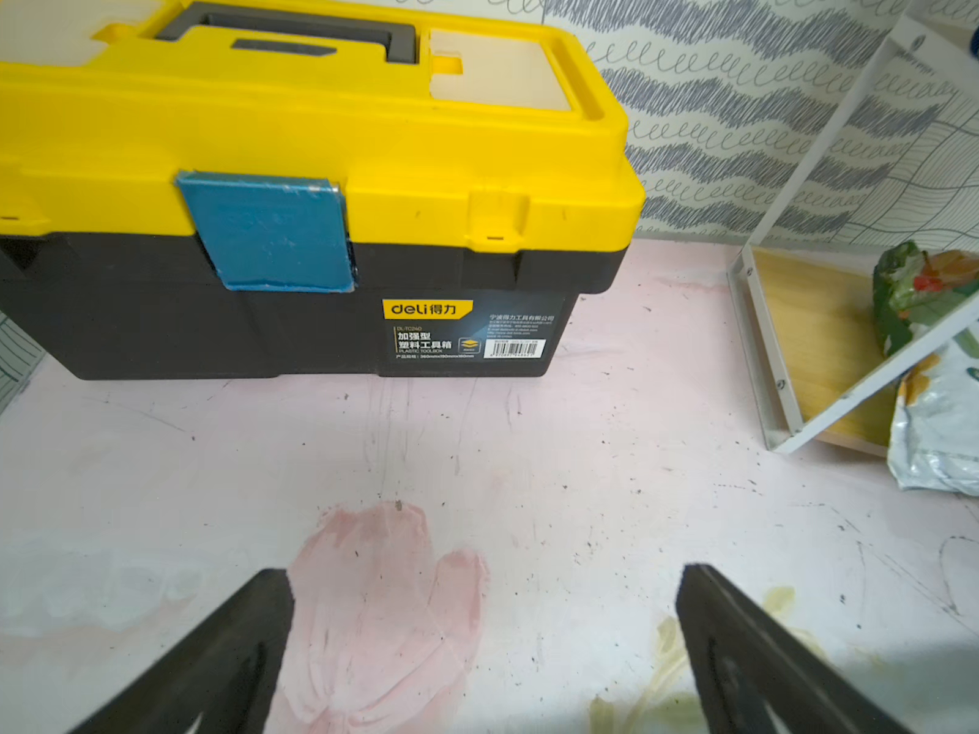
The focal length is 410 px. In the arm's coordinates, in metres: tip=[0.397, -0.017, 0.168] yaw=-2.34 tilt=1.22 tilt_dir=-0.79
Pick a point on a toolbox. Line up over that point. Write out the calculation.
Toolbox: pixel (286, 127)
Spot straight below the gripper: (462, 683)
Error right in the picture: about -0.084 m
Error up in the picture: about 0.153 m
Picture right, in the arm's axes = (cos(yaw), sin(yaw)) = (cos(-2.34), sin(-2.34)) = (-0.696, -0.718)
Picture up, in the arm's axes = (-sin(yaw), cos(yaw)) = (0.718, -0.696)
Move = error right * picture right + error up * picture up = -0.084 * (-0.696, -0.718) + 0.153 * (0.718, -0.696) = (0.168, -0.046) m
New position = tip + move = (0.397, -0.017) + (0.168, -0.046) = (0.565, -0.063) m
Distance to move = sqrt(0.168^2 + (-0.046)^2) = 0.174 m
Lined up already (within 0.02 m)? 0.174 >= 0.02, so no
